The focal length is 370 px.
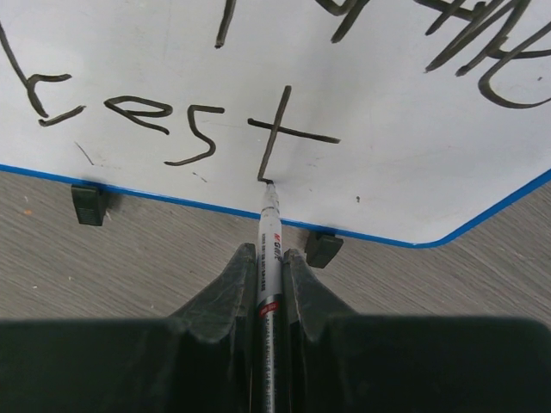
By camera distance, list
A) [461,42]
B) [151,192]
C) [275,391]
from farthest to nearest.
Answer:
[151,192]
[461,42]
[275,391]

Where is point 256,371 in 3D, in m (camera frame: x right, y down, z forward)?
(-0.005, 0.043, 0.095)

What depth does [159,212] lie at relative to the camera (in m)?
0.243

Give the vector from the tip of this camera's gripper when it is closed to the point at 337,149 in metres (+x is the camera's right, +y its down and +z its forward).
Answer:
(0.029, -0.045, 0.013)

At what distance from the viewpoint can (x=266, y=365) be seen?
0.096 meters

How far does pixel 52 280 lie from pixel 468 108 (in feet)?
0.848

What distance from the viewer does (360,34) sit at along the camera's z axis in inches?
4.45

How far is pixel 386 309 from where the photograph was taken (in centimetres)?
27.3

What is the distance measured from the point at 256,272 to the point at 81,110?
0.104 meters

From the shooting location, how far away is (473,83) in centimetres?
12.3

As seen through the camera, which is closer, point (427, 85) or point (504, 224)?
point (427, 85)

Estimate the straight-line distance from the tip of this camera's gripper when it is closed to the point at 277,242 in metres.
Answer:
0.010

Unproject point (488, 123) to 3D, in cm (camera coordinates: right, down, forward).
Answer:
(8.0, -3.1, 13.8)

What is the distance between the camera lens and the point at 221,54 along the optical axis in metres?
0.126

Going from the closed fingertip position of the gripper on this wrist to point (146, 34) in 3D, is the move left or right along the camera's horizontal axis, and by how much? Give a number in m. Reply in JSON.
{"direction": "left", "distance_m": 0.040}

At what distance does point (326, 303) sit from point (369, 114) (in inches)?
3.23

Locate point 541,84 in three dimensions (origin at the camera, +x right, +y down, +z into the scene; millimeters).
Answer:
(87, -40, 120)

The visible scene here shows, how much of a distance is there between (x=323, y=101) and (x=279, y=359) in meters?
0.091

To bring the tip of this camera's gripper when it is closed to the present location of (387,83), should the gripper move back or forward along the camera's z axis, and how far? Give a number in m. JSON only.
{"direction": "back", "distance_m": 0.021}

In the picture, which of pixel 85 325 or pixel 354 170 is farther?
pixel 354 170

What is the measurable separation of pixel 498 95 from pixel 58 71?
0.160 meters

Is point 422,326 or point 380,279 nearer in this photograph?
point 422,326

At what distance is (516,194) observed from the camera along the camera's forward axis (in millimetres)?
175

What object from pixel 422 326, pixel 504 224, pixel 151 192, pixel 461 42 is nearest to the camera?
pixel 422 326

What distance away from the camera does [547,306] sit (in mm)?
289

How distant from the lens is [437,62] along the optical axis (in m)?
0.118
